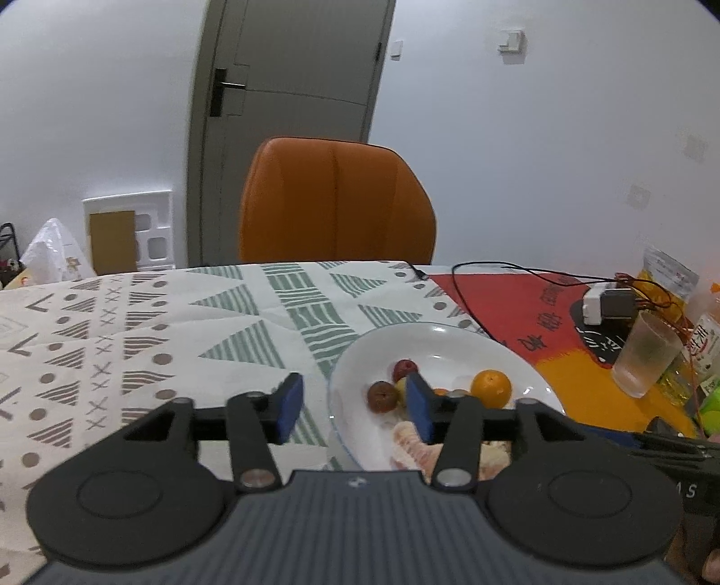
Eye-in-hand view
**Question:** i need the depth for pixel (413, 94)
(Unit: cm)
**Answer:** 123.0 cm.

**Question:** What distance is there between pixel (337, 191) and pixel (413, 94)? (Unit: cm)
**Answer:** 86.0 cm.

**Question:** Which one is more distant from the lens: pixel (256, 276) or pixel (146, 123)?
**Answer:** Pixel (146, 123).

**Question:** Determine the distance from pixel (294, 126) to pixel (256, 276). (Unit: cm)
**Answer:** 128.8 cm.

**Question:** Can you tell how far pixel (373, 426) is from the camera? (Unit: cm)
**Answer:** 24.5 cm.

